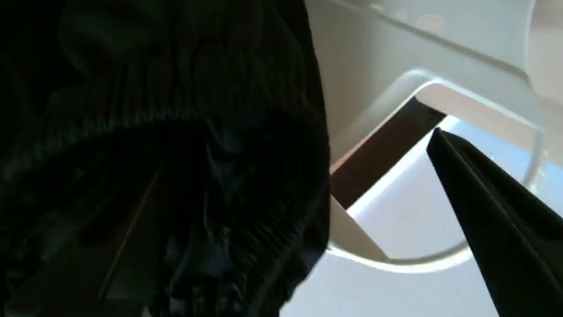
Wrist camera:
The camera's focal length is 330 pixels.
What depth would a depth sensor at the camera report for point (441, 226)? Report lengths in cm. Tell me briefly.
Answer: In camera coordinates, point (441, 226) has a depth of 46 cm.
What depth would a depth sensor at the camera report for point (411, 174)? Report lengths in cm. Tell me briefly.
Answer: In camera coordinates, point (411, 174) has a depth of 54 cm.
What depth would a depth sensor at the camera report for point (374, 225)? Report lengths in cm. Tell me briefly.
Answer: In camera coordinates, point (374, 225) has a depth of 53 cm.
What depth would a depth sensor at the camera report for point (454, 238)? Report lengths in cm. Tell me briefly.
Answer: In camera coordinates, point (454, 238) has a depth of 44 cm.
